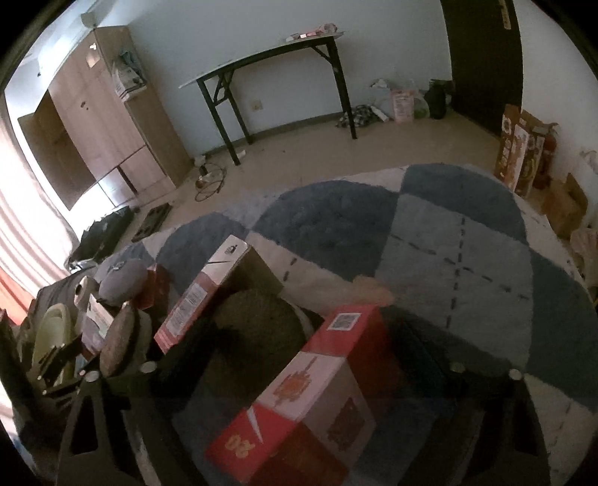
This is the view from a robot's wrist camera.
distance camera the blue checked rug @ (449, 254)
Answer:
14.8 centimetres
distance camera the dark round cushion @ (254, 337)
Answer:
11.0 centimetres
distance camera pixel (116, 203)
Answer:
159.5 centimetres
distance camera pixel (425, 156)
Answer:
109.5 centimetres
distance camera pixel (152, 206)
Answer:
160.0 centimetres
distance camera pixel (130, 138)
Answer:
120.8 centimetres
